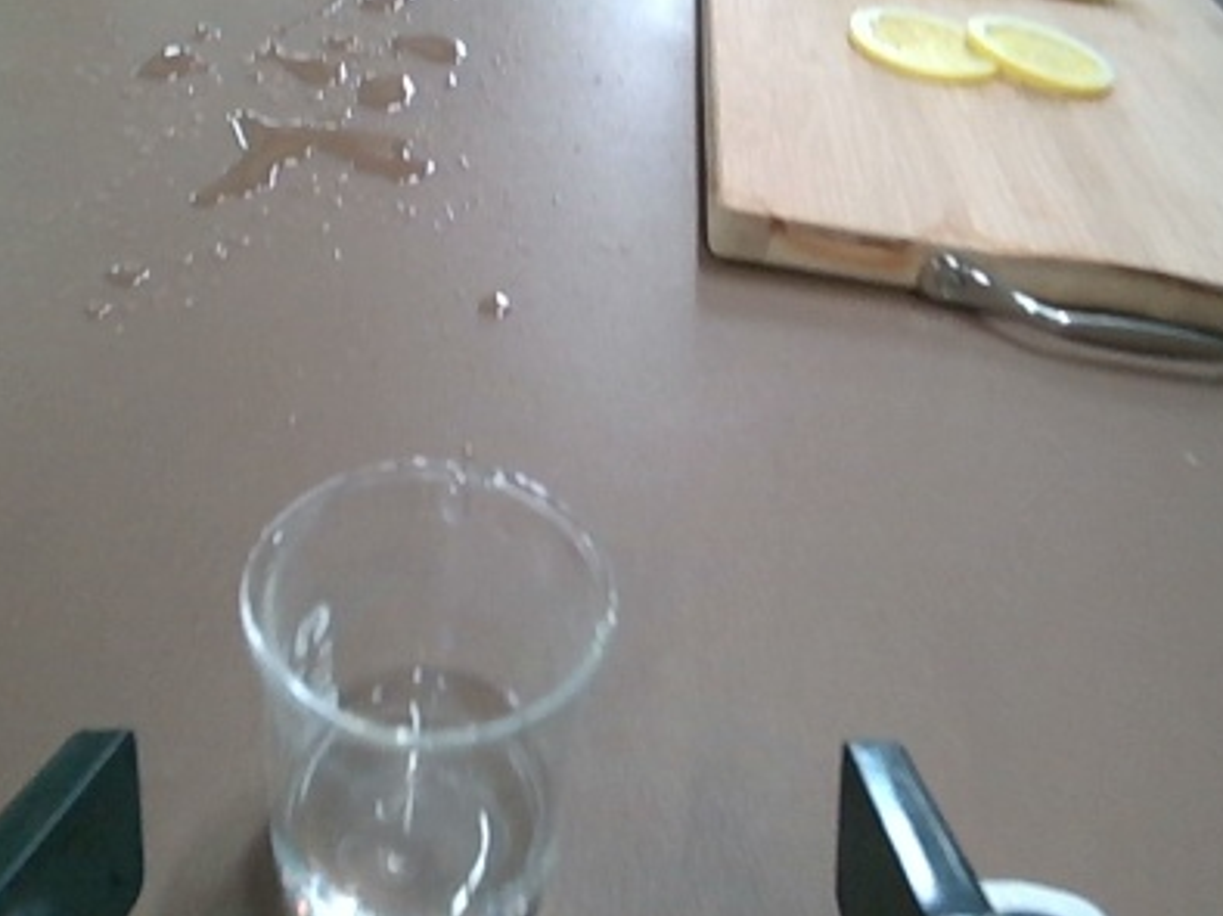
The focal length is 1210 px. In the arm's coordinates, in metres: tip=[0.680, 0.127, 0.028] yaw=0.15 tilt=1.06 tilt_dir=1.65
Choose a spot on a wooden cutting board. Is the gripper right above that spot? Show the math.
Wooden cutting board: at (1131, 197)
Spot straight below the gripper: (483, 897)
Gap right in the picture ≈ 0.190 m
Gap up in the picture ≈ 0.226 m
Picture right, in the arm's axes = (cos(yaw), sin(yaw)) = (cos(0.15), sin(0.15)) = (0.989, 0.149)
Picture up, in the arm's axes = (-sin(yaw), cos(yaw)) = (-0.149, 0.989)
Move = gap right × picture right + gap up × picture up = 0.190 × (0.989, 0.149) + 0.226 × (-0.149, 0.989) = (0.154, 0.252) m
New position = tip + move = (0.680, 0.127) + (0.154, 0.252) = (0.834, 0.379) m
Distance to move = √(0.154² + 0.252²) = 0.295 m
Lined up (within 0.02 m)? 0.295 ≥ 0.02, so no
